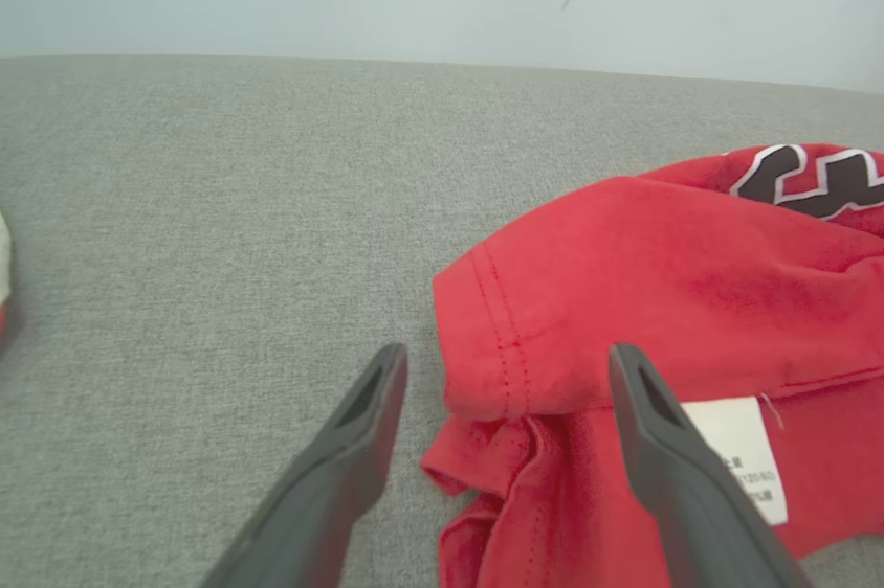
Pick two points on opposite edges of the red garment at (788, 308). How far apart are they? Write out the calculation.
Physical span ≈ 12.7 cm
Edges: (759, 148), (832, 543)
Span in the image = √((832 - 759)² + (543 - 148)²) = 402 px
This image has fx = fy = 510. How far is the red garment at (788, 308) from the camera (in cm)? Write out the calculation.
Depth = focal length × physical span / span in the image = 510 × 12.7 / 402 = 16.1 cm
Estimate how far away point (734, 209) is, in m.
0.16
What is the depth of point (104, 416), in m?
0.14
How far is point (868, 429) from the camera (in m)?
0.15
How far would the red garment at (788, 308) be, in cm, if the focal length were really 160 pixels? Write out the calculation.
Depth = focal length × physical span / span in the image = 160 × 12.7 / 402 = 5.1 cm
